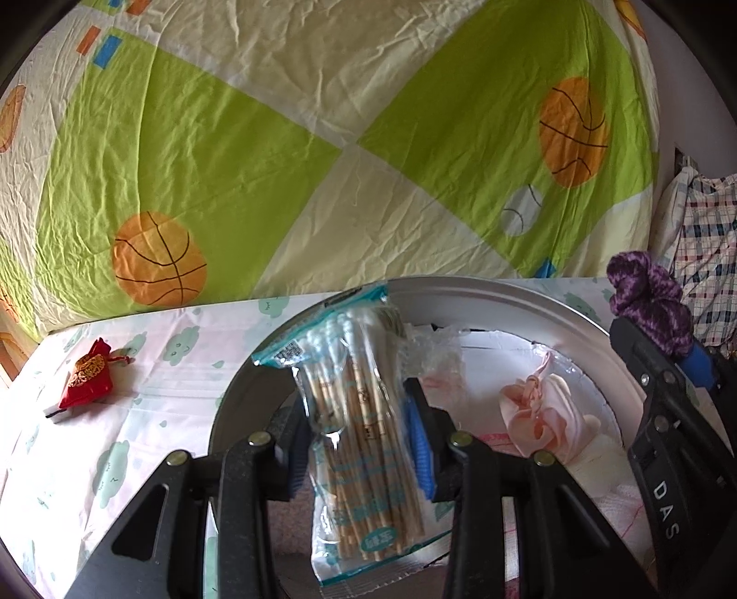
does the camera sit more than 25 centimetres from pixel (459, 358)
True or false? false
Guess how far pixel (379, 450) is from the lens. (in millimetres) roughly 89 millimetres
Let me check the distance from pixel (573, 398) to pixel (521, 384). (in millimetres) roughly 51 millimetres
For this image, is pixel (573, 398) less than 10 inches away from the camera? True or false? true
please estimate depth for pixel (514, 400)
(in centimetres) roughly 16.5 centimetres
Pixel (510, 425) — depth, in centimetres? roughly 14.0 centimetres
